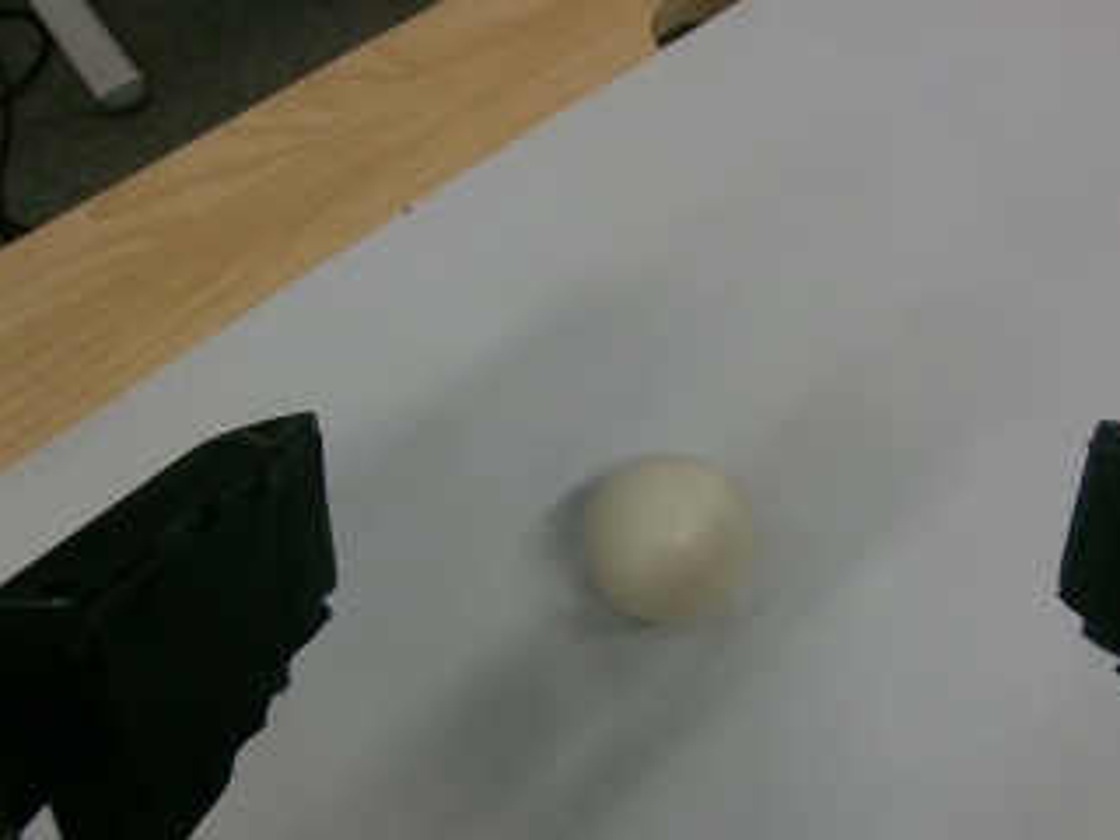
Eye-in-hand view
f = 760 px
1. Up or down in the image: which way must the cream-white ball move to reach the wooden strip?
up
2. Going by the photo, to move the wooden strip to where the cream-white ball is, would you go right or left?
right
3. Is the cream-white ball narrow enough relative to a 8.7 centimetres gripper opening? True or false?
true
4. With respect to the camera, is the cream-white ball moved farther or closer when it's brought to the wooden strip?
farther
